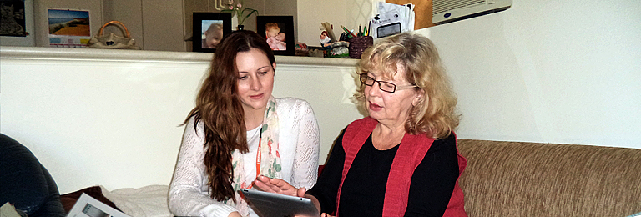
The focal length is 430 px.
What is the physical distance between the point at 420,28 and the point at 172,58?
1162 millimetres

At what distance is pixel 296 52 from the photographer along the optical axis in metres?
2.30

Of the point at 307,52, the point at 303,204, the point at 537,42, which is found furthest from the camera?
the point at 307,52

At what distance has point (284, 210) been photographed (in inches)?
45.3

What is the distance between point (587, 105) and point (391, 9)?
1.09m

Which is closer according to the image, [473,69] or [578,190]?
[578,190]

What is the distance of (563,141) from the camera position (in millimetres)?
1430

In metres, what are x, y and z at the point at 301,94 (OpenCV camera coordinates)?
(-0.09, -0.07, 2.09)

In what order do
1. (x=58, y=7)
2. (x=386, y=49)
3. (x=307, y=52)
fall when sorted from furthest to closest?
(x=58, y=7)
(x=307, y=52)
(x=386, y=49)

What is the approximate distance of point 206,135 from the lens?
57.9 inches

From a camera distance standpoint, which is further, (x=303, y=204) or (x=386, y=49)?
(x=386, y=49)

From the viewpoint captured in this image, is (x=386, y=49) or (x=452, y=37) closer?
(x=386, y=49)

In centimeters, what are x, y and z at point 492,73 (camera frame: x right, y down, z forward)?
(65, -13, 164)

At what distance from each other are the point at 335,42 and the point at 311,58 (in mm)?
273

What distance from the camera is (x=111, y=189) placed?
1.69 metres

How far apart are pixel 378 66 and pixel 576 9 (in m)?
0.68

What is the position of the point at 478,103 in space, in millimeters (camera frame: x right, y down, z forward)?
(626, -18, 1712)

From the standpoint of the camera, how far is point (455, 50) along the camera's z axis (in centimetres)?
180

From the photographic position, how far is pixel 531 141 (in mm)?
1526

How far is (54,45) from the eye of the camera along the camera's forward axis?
11.8 ft

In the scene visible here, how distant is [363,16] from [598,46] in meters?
1.41

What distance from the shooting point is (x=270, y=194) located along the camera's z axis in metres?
1.08

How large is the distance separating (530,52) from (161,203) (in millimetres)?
1436
